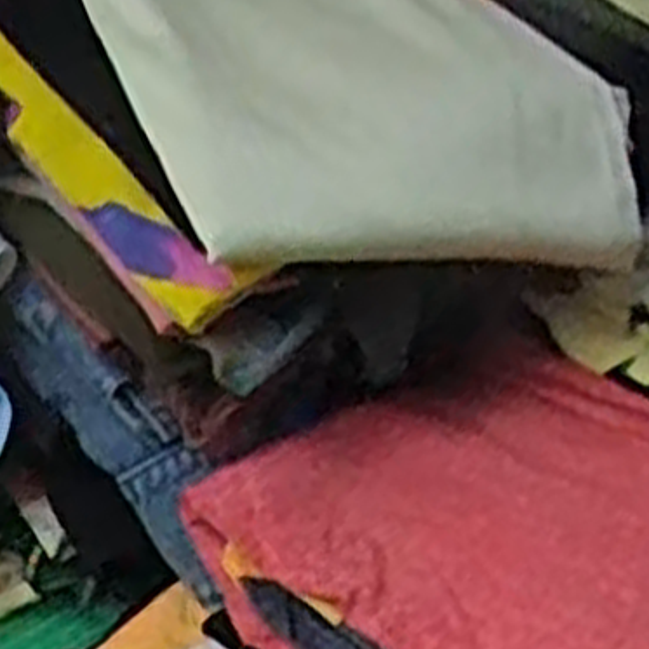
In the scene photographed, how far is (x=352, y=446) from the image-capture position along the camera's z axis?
67.0 centimetres

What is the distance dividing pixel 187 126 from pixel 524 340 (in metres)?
0.243

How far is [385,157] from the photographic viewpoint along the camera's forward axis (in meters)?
0.599

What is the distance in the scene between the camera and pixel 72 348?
64.4 centimetres

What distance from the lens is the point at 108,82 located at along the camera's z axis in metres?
0.589

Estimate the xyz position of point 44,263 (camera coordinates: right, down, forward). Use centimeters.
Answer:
(-12.7, -2.8, 63.5)

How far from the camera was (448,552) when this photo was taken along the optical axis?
62.7 centimetres

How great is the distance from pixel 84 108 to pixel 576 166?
220 millimetres

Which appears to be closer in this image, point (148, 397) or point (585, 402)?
point (148, 397)

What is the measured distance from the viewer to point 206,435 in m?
0.637

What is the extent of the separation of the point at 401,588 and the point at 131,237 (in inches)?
7.51

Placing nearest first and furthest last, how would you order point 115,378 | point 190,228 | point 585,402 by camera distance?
1. point 190,228
2. point 115,378
3. point 585,402

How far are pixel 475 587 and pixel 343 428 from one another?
0.109m

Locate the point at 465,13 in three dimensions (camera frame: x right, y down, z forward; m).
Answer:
(0.063, -0.141, 0.668)

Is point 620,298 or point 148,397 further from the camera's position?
point 620,298

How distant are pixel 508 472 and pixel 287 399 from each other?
0.362 feet

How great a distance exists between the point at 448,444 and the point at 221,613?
13.6 centimetres

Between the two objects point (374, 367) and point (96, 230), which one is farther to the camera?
point (374, 367)

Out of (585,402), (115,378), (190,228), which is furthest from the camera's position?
(585,402)

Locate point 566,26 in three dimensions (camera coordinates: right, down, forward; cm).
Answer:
(11.8, -14.5, 73.0)

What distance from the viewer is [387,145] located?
0.602 meters

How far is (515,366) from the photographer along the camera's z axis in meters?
0.722

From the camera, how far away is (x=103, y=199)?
0.582 m
